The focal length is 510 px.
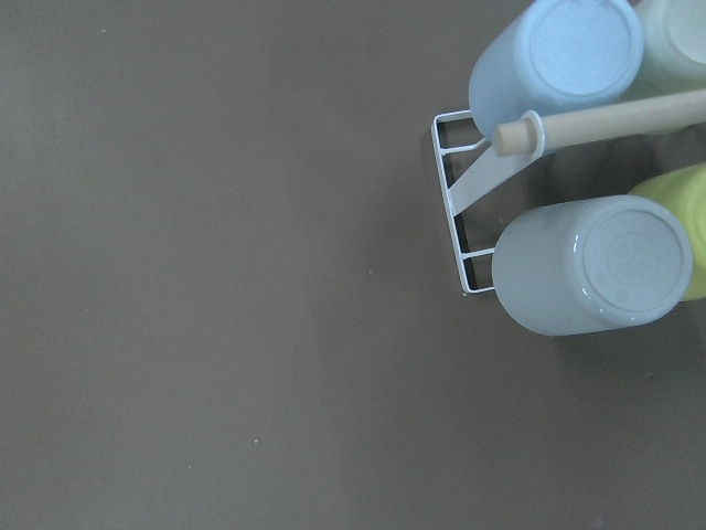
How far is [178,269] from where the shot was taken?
15.00 inches

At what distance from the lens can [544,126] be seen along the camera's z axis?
0.690 ft

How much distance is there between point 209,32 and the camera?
0.393 meters

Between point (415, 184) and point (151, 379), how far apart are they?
242 mm

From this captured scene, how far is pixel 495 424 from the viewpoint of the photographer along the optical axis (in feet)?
1.223

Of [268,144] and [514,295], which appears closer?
[514,295]

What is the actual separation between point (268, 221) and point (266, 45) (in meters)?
0.135

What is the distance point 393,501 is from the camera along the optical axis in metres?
0.369

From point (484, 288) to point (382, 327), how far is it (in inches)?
3.15

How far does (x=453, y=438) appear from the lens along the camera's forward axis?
0.372m

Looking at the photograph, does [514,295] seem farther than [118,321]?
No

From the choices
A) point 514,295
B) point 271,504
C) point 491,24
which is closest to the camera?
point 514,295

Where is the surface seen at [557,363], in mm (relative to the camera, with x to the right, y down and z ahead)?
(150, 70, 376)

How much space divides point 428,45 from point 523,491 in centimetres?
33.8

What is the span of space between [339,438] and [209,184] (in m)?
0.211

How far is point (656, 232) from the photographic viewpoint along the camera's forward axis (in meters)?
0.223

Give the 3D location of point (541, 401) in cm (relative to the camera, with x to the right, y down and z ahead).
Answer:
(13.7, 9.7, 37.4)

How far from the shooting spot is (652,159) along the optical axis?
0.387 metres

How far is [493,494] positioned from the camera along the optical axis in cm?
36.9

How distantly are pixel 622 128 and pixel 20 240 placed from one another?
400mm

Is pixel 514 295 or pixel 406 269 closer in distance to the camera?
pixel 514 295

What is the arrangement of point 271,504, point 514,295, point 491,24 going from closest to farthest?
point 514,295, point 271,504, point 491,24

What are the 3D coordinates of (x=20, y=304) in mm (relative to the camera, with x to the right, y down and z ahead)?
(-247, 27, 379)
